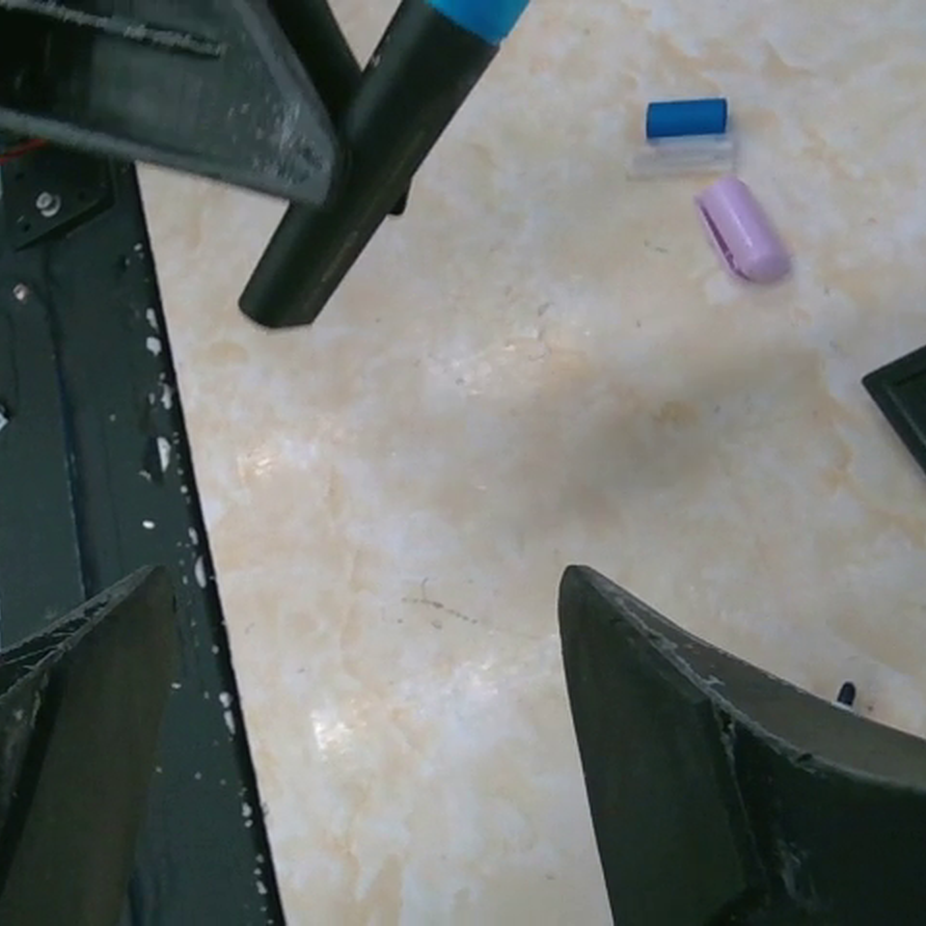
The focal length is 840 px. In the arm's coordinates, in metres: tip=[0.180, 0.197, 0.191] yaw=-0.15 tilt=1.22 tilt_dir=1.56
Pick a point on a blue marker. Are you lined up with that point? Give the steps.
Blue marker: pixel (442, 37)
Where the gripper would land, going straight down: (548, 669)
Offset right in the picture ≈ 0.022 m, ignoring height (the point only appears left of the landing spot because of the viewpoint)
Offset up in the picture ≈ 0.094 m
Picture right, in the arm's axes = (cos(yaw), sin(yaw)) = (cos(-0.15), sin(-0.15)) = (0.989, -0.149)
Picture up, in the arm's axes = (-sin(yaw), cos(yaw)) = (0.149, 0.989)
Move = offset right * picture right + offset up * picture up = 0.022 * (0.989, -0.149) + 0.094 * (0.149, 0.989) = (0.036, 0.090) m
Goal = tip + move = (0.180, 0.197) + (0.036, 0.090) = (0.216, 0.287) m
Length of the move = sqrt(0.036^2 + 0.090^2) = 0.097 m
Lined up (within 0.02 m)? 0.097 >= 0.02, so no
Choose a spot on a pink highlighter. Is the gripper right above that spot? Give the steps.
Pink highlighter: pixel (745, 240)
Where the gripper would land, going straight down: (548, 669)
Offset right in the picture ≈ 0.086 m
Offset up in the picture ≈ 0.151 m
Picture right, in the arm's axes = (cos(yaw), sin(yaw)) = (cos(-0.15), sin(-0.15)) = (0.989, -0.149)
Picture up, in the arm's axes = (-sin(yaw), cos(yaw)) = (0.149, 0.989)
Move = offset right * picture right + offset up * picture up = 0.086 * (0.989, -0.149) + 0.151 * (0.149, 0.989) = (0.108, 0.137) m
Goal = tip + move = (0.180, 0.197) + (0.108, 0.137) = (0.288, 0.334) m
Length of the move = sqrt(0.108^2 + 0.137^2) = 0.174 m
Lined up (within 0.02 m)? 0.174 >= 0.02, so no
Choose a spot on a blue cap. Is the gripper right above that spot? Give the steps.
Blue cap: pixel (687, 116)
Where the gripper would land, going straight down: (548, 669)
Offset right in the picture ≈ 0.073 m
Offset up in the picture ≈ 0.216 m
Picture right, in the arm's axes = (cos(yaw), sin(yaw)) = (cos(-0.15), sin(-0.15)) = (0.989, -0.149)
Picture up, in the arm's axes = (-sin(yaw), cos(yaw)) = (0.149, 0.989)
Move = offset right * picture right + offset up * picture up = 0.073 * (0.989, -0.149) + 0.216 * (0.149, 0.989) = (0.104, 0.203) m
Goal = tip + move = (0.180, 0.197) + (0.104, 0.203) = (0.284, 0.400) m
Length of the move = sqrt(0.104^2 + 0.203^2) = 0.228 m
Lined up (within 0.02 m)? 0.228 >= 0.02, so no
